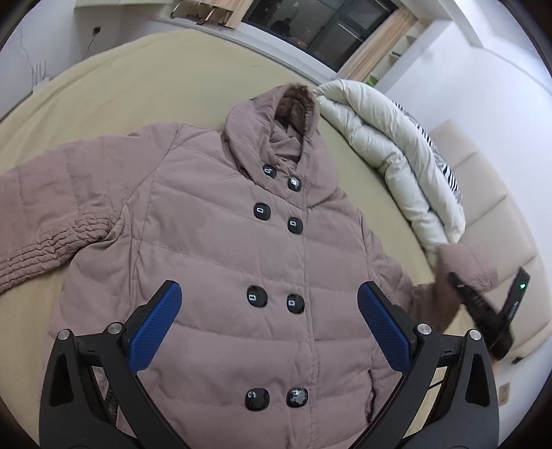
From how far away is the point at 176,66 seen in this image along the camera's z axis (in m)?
0.49

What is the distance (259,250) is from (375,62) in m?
3.03

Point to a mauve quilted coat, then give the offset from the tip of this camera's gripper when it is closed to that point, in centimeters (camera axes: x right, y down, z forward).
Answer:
(220, 249), offset (-6.2, -0.9, 11.5)

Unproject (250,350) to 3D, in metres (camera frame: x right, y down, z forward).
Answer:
(-0.024, 0.134, 0.204)

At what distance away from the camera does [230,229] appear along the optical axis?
26.4 centimetres

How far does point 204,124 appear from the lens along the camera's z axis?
0.41m

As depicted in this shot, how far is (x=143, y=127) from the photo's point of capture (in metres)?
0.29

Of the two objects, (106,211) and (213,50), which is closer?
(106,211)

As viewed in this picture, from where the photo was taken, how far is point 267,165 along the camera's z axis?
0.37 metres

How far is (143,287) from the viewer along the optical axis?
0.18m

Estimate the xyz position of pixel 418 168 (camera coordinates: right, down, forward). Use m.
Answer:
(0.539, -0.220, 0.639)

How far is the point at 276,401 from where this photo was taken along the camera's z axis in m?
0.18

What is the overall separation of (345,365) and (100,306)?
0.998 feet

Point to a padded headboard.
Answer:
(489, 193)

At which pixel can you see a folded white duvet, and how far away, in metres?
(396, 165), 0.679 metres

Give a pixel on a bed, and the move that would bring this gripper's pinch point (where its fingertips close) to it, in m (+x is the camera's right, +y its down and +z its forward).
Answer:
(120, 93), offset (-0.347, -0.341, 0.189)

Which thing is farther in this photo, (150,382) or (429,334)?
(150,382)

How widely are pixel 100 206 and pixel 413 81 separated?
105.39 inches

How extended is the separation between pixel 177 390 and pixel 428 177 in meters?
0.88

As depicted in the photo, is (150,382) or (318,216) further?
(318,216)

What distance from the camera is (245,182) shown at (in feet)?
1.03
